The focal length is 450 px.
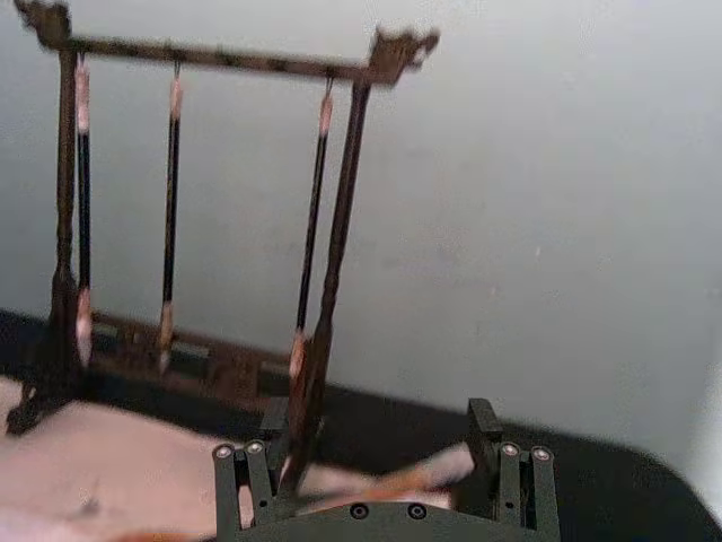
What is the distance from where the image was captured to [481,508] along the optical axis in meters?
0.39

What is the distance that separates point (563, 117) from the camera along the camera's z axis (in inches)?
17.45

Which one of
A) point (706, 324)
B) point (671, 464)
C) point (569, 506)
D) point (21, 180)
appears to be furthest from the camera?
point (21, 180)

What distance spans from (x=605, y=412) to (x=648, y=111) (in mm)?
330

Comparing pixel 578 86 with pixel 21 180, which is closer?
pixel 578 86

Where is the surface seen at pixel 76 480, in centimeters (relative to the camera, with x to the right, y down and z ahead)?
(-23.0, 17.0, 35.9)

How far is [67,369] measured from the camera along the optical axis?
42.9 cm

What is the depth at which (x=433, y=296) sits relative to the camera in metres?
0.52

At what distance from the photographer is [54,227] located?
1.940 ft

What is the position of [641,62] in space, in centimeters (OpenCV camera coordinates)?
(27.0, -19.9, 41.9)

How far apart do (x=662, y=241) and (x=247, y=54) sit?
17.13 inches

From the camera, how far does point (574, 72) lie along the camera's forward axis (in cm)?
43.2

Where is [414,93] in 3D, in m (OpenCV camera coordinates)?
(0.059, -0.187, 0.465)

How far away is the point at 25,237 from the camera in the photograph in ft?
1.98

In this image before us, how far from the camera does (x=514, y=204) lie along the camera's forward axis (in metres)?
0.47

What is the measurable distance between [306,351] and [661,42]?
17.08 inches

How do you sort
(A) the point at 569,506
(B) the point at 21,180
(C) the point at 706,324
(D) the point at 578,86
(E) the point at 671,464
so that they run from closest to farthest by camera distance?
(A) the point at 569,506, (D) the point at 578,86, (C) the point at 706,324, (E) the point at 671,464, (B) the point at 21,180

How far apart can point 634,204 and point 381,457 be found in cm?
36.1

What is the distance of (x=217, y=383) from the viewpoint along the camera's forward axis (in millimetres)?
401

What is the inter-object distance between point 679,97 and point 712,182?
0.09 meters

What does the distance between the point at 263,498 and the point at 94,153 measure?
0.57 m

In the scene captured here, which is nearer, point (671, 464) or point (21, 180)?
point (671, 464)

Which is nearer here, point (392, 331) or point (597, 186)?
point (597, 186)
